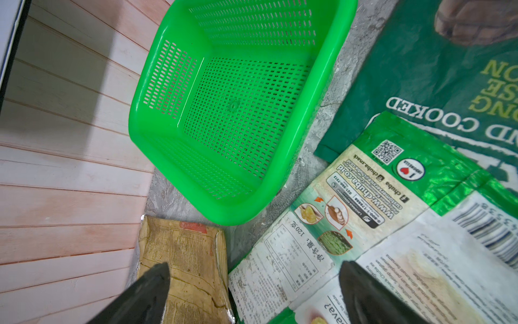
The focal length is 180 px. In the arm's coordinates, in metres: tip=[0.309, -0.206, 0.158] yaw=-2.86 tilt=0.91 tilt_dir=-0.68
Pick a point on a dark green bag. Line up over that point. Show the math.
Dark green bag: pixel (438, 74)
Where the gripper would land: (327, 237)
Error right in the image ≈ 0.113 m
Error up in the image ≈ 0.142 m
Image right, in the arm's axes = (cos(yaw), sin(yaw)) = (cos(-2.86), sin(-2.86)) = (-0.961, -0.278)
Image up, in the arm's axes = (-sin(yaw), cos(yaw)) = (0.278, -0.961)
Move = error right * image right + error up * image up = 0.113 * (-0.961, -0.278) + 0.142 * (0.278, -0.961) = (-0.069, -0.168) m
Goal = tip + move = (0.309, -0.206) + (-0.069, -0.168) = (0.240, -0.374) m
Length of the move = sqrt((-0.069)^2 + (-0.168)^2) = 0.182 m
Lined up already (within 0.02 m)? 0.182 >= 0.02, so no
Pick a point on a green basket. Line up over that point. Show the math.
Green basket: pixel (236, 77)
Where the gripper would land: (327, 237)
Error right in the image ≈ -0.138 m
Error up in the image ≈ 0.253 m
Image right, in the arm's axes = (cos(yaw), sin(yaw)) = (cos(-2.86), sin(-2.86)) = (-0.961, -0.278)
Image up, in the arm's axes = (-sin(yaw), cos(yaw)) = (0.278, -0.961)
Move = error right * image right + error up * image up = -0.138 * (-0.961, -0.278) + 0.253 * (0.278, -0.961) = (0.203, -0.205) m
Goal = tip + move = (0.309, -0.206) + (0.203, -0.205) = (0.512, -0.411) m
Length of the move = sqrt(0.203^2 + (-0.205)^2) = 0.289 m
Lined up already (within 0.02 m)? 0.289 >= 0.02, so no
